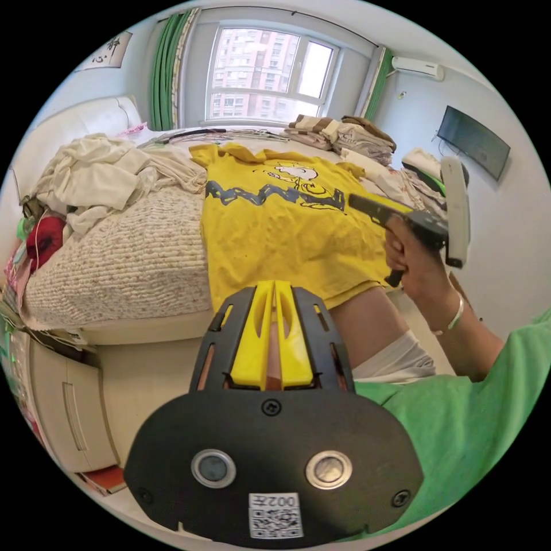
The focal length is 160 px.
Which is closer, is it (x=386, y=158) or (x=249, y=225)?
(x=249, y=225)

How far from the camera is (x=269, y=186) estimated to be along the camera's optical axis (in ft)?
1.354

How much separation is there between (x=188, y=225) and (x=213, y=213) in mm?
59

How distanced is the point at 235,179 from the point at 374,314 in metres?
0.516

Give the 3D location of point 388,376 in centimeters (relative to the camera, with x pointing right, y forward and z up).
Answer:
(21.2, 23.4, -18.7)

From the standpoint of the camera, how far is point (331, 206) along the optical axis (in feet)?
1.360

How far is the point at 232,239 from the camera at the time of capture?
0.954ft

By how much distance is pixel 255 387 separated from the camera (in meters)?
0.059

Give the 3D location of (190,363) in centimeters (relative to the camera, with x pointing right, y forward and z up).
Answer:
(-43.1, 65.6, -41.3)

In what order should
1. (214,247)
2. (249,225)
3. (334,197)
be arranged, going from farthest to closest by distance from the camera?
(334,197)
(249,225)
(214,247)

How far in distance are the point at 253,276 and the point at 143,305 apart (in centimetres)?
27.2

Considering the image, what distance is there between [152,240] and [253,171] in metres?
0.411

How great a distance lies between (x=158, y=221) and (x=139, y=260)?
0.310ft

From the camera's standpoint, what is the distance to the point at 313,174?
553mm

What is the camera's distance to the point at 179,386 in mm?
586

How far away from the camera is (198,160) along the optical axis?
422 mm

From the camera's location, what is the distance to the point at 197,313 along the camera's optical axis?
1.263 feet

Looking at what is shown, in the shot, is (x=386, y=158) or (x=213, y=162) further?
(x=386, y=158)

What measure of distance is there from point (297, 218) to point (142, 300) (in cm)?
39.9

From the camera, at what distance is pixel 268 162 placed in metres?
0.580

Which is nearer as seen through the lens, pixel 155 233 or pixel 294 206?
pixel 155 233

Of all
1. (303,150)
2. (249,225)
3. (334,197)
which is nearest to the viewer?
(249,225)

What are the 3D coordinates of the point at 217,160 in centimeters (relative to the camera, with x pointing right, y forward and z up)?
(-22.7, 48.4, 44.1)
